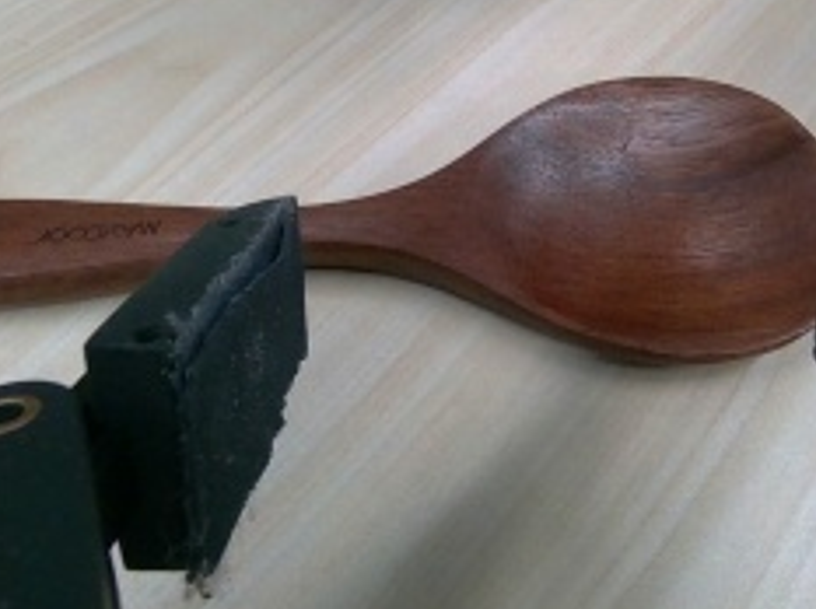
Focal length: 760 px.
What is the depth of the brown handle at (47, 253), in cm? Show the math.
Actual size: about 2.2 cm
Edge pixels: (47, 201), (47, 299)
Size in pixels = 299 - 201 = 98 px
Distance from the camera = focal length * actual size / size in pixels = 760 * 2.2 / 98 = 17.1 cm
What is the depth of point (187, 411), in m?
0.068
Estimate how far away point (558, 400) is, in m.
0.168
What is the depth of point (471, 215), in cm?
17.5
